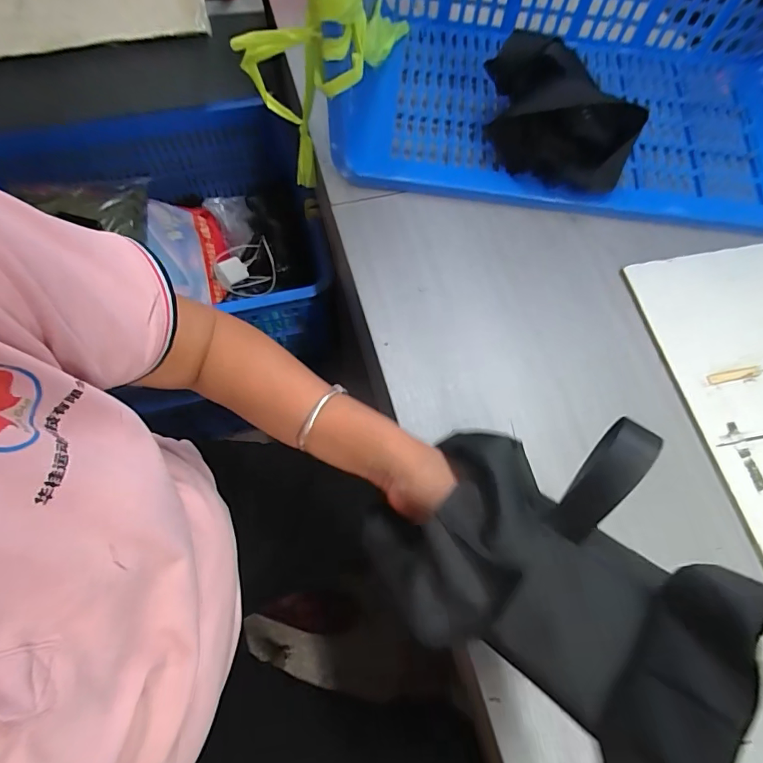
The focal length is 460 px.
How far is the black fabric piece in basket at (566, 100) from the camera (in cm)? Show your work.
Opposite edges: (483, 126), (644, 126)
Real size: about 19.1 cm
Size in pixels = 644 - 483 = 161 px
Depth = focal length * real size / size in pixels = 460 * 19.1 / 161 = 54.6 cm
